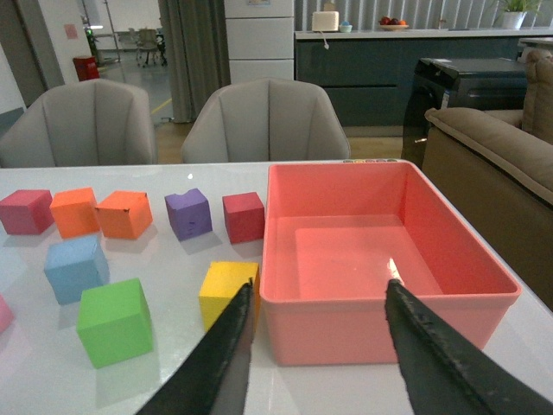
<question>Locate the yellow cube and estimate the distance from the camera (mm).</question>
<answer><220, 290>, 384 millimeters</answer>
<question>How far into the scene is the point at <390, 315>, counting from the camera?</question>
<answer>94 millimeters</answer>
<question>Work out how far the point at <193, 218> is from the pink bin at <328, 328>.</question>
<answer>320 millimeters</answer>
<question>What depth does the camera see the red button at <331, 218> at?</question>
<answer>I don't see any red button in this image.</answer>
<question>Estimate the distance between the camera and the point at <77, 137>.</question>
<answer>1070 millimeters</answer>
